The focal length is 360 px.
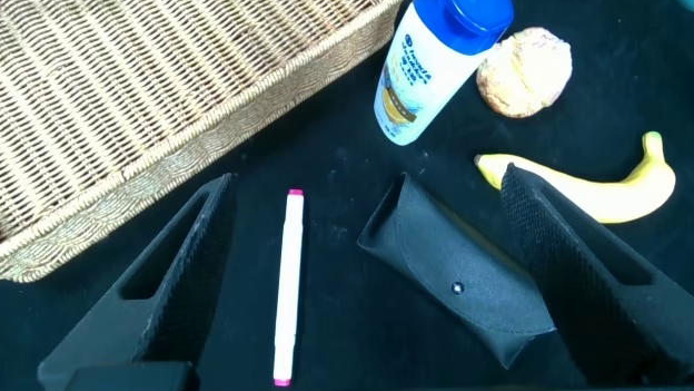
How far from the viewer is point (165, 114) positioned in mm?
304

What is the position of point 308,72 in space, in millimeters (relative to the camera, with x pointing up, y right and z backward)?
(97, -31, -285)

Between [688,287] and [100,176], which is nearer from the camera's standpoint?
[100,176]

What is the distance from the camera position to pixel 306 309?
29.3 cm

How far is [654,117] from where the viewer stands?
0.364m

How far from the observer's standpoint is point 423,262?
0.279m

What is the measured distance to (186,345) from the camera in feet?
0.255

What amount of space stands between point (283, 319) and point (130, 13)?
0.302 metres

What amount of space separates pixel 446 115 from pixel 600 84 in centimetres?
16.9

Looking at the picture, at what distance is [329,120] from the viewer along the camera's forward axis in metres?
0.328

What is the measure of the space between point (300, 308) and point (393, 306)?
77mm

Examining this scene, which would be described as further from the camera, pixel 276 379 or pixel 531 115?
pixel 531 115

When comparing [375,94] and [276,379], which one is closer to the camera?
[276,379]

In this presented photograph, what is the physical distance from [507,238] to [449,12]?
214 millimetres

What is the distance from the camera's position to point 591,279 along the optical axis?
3.16 inches

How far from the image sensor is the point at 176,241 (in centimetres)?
8.5

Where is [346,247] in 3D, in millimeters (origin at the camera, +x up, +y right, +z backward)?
(-44, -1, -306)

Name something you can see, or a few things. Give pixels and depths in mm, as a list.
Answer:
- marker (287,286): 287 mm
